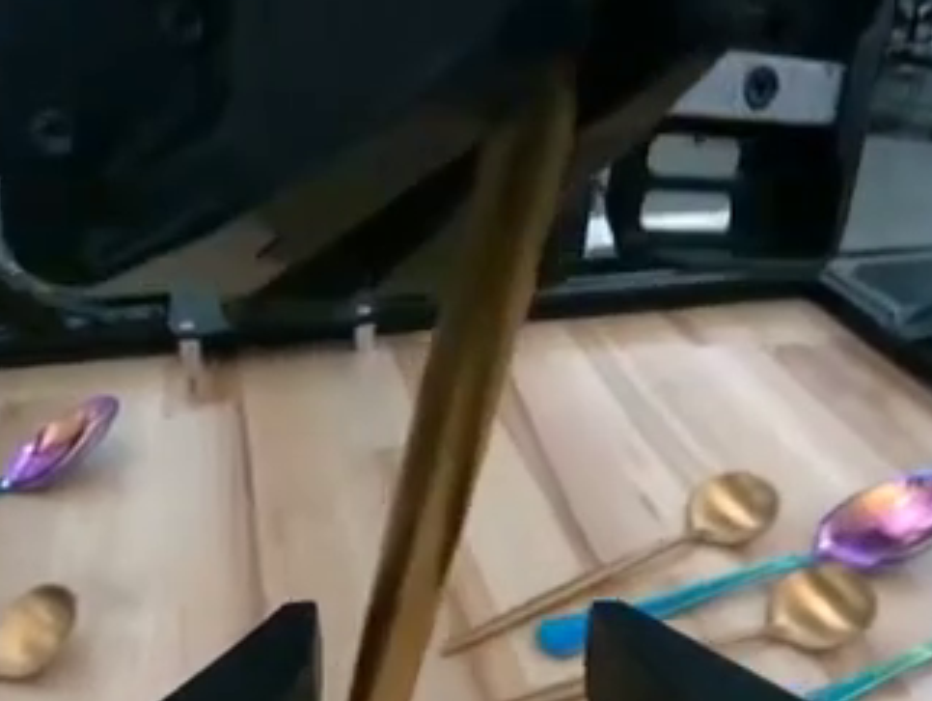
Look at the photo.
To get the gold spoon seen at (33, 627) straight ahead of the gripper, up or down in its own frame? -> down
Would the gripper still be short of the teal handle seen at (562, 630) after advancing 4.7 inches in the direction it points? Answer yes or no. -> yes
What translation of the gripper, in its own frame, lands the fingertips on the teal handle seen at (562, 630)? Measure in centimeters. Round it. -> right by 6 centimeters / down by 13 centimeters / forward by 23 centimeters
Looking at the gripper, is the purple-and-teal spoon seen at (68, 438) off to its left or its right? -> left
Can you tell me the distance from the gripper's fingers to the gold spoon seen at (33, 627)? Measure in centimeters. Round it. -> about 29 centimeters
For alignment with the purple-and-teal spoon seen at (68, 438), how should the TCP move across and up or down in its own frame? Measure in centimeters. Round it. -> left by 17 centimeters / down by 9 centimeters
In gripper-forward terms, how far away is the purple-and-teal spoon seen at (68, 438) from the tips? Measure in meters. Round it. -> about 0.35 meters
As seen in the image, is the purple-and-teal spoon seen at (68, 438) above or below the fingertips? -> above
